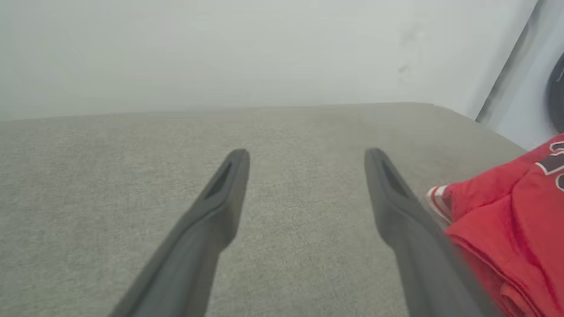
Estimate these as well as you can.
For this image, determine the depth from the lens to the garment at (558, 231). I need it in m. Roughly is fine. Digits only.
0.22

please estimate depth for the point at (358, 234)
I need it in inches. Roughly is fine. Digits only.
10

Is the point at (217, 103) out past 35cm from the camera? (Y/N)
Y

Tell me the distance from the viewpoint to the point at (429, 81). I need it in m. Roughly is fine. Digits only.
0.86

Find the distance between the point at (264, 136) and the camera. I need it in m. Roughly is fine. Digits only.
0.37

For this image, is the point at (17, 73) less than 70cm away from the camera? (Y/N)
Y

